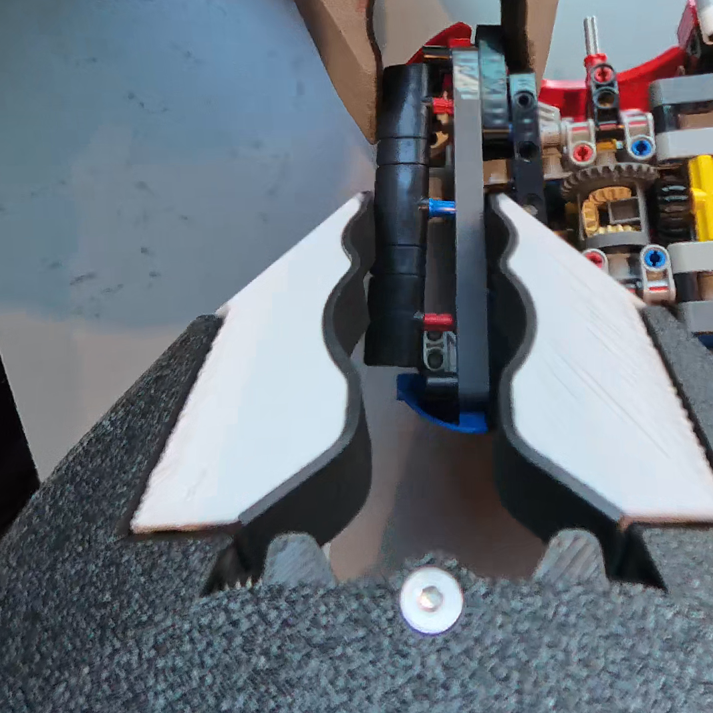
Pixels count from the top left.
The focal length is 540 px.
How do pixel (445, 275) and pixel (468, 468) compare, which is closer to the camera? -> pixel (445, 275)
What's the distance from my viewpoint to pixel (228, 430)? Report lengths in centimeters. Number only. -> 7.9
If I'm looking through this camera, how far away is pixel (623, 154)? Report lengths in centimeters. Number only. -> 13.2
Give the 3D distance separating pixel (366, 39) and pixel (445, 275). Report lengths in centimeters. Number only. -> 6.7
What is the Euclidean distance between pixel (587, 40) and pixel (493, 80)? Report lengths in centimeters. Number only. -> 3.8
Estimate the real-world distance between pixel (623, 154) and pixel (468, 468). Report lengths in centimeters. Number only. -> 11.8
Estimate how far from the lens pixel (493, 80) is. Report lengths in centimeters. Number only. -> 14.0
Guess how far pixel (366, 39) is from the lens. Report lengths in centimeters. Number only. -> 13.1
